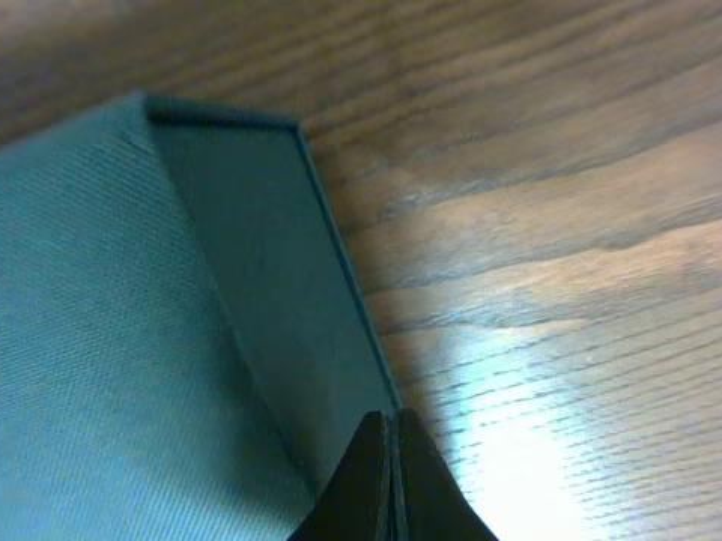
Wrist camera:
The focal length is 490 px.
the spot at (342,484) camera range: 0.07 m.
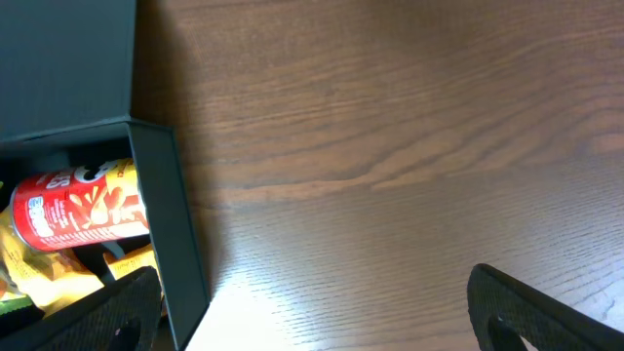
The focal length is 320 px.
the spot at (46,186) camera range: 0.22 m.
